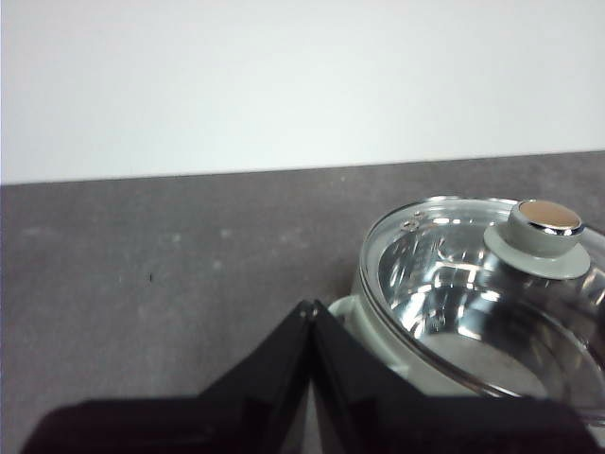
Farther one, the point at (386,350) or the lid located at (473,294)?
I'd go with the lid located at (473,294).
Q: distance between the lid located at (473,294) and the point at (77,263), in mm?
Roughly 452 mm in a straight line.
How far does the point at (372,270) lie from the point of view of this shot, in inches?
I'd estimate 12.7 in.
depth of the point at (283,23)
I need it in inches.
Somewhere near 26.2 in.
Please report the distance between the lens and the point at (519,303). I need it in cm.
Looks like 40.2 cm.
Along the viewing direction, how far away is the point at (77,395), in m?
It's about 0.370 m away.
